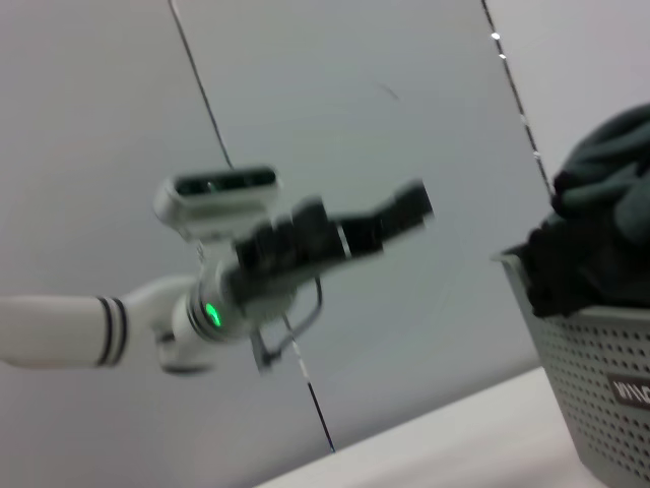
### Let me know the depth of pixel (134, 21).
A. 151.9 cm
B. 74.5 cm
B.

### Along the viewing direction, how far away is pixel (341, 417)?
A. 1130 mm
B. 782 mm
B.

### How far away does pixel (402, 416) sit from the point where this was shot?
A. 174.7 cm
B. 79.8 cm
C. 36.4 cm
B.

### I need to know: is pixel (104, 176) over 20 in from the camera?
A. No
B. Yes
B.

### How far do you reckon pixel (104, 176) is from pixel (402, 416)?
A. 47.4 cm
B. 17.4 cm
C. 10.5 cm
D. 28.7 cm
A.

